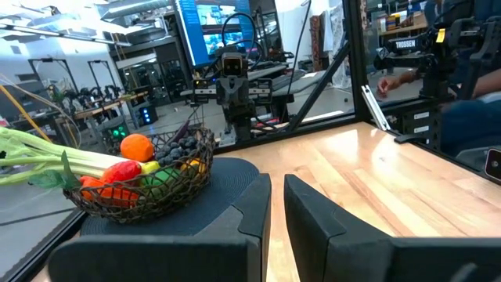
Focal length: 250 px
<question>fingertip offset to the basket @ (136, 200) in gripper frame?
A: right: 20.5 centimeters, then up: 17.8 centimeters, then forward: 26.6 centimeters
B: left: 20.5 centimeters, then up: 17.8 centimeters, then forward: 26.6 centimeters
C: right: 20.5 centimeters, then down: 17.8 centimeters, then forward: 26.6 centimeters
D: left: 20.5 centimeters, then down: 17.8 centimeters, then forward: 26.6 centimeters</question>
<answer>D</answer>
